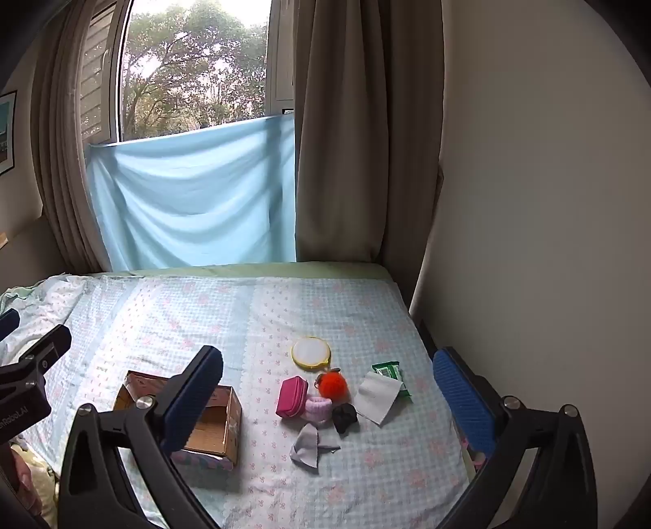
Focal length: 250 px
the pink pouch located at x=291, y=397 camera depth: 520 mm
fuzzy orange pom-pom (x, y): x=333, y=385
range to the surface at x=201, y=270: 1004 mm
